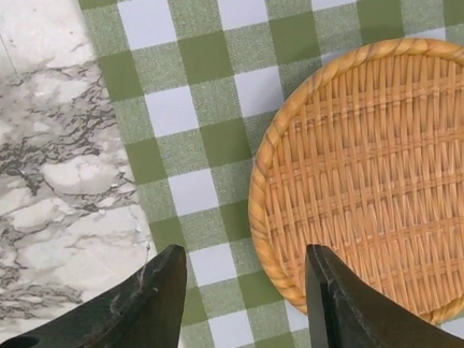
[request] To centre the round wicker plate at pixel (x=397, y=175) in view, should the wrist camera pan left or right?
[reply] right
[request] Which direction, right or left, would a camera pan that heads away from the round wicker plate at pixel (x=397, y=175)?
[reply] left
